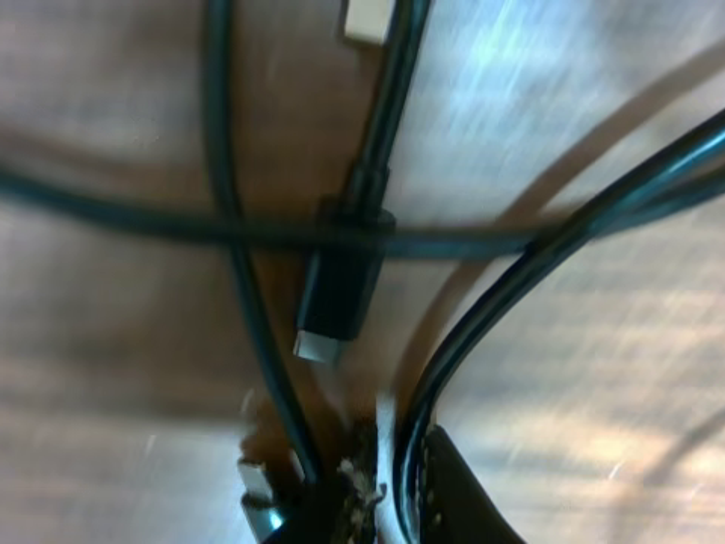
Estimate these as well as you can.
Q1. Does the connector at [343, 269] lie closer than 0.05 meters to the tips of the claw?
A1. yes

